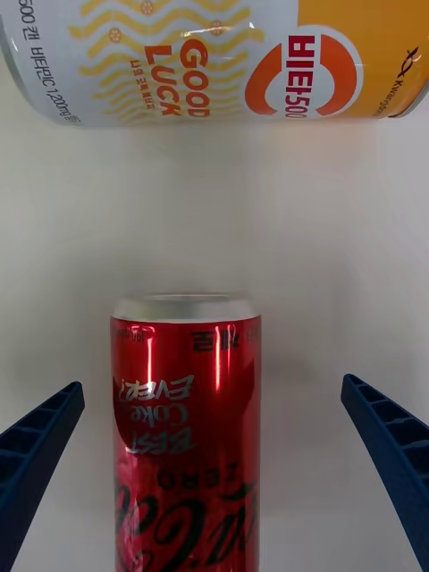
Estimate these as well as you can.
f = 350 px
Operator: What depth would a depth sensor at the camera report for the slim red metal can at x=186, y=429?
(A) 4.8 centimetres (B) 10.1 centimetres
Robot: (B)
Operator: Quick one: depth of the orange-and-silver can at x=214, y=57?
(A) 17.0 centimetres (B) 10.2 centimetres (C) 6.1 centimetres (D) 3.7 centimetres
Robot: (B)
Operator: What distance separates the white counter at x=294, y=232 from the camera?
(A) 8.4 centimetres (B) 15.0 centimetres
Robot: (B)
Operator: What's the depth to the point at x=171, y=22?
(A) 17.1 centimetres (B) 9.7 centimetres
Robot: (B)
